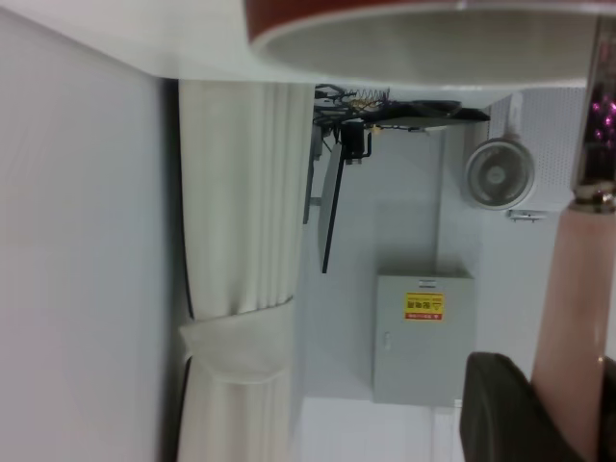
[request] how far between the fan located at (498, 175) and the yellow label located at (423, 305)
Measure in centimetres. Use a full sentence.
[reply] distance from the fan located at (498, 175) to the yellow label located at (423, 305) is roughly 170.4 cm
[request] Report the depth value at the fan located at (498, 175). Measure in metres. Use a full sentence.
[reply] Seen from the camera, the fan located at (498, 175) lies at a depth of 2.812 m.
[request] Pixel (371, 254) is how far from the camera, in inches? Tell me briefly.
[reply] The distance from the camera to pixel (371, 254) is 169.8 in.
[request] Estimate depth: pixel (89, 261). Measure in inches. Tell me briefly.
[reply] From the lens, pixel (89, 261) is about 25.6 in away.
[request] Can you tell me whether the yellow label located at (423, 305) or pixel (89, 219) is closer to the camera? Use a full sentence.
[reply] Weighing the yellow label located at (423, 305) against pixel (89, 219) for camera distance, the nearer is pixel (89, 219).
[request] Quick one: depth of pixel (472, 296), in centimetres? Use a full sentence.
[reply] From where the picture was taken, pixel (472, 296) is about 424.2 cm away.
